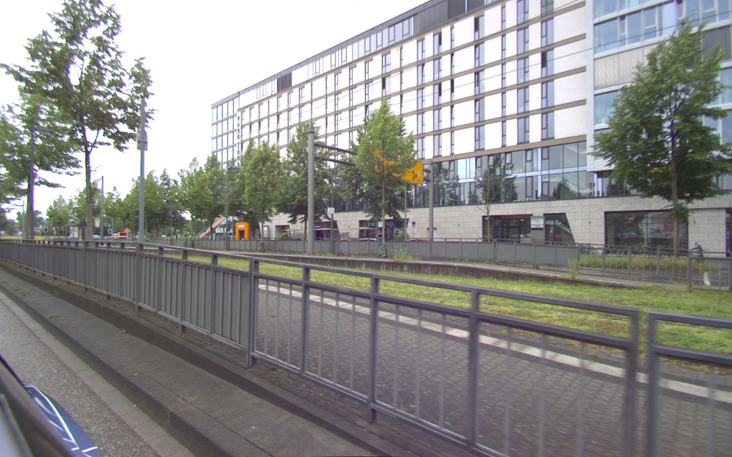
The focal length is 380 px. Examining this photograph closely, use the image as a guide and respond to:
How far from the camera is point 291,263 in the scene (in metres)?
18.1

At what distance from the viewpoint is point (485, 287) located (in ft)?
32.0

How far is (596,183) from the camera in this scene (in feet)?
110

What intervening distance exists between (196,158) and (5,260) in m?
17.0

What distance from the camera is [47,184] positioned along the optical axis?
15404 mm

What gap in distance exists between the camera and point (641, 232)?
31638 millimetres

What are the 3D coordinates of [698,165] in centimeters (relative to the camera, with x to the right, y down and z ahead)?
(1707, -305, 1922)

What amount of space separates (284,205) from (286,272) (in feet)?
82.2

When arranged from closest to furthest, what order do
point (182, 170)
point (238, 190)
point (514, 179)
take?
point (182, 170) → point (514, 179) → point (238, 190)

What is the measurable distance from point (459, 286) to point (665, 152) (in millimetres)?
17666

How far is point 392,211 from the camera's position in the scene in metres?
33.5

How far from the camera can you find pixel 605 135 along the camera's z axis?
791 inches

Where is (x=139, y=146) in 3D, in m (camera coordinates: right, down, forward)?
(-3.15, -1.13, 5.43)

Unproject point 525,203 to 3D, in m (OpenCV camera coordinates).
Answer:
(16.24, -2.22, 37.30)

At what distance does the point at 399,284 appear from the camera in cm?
1018

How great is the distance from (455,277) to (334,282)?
4060 mm

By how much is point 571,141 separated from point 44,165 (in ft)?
124

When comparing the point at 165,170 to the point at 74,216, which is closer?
the point at 74,216

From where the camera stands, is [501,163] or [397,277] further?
[501,163]

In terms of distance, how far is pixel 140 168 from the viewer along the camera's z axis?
541cm

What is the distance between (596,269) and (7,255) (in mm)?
21754

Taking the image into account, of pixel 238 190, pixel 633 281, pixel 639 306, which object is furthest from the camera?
pixel 238 190

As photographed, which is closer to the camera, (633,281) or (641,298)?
(641,298)
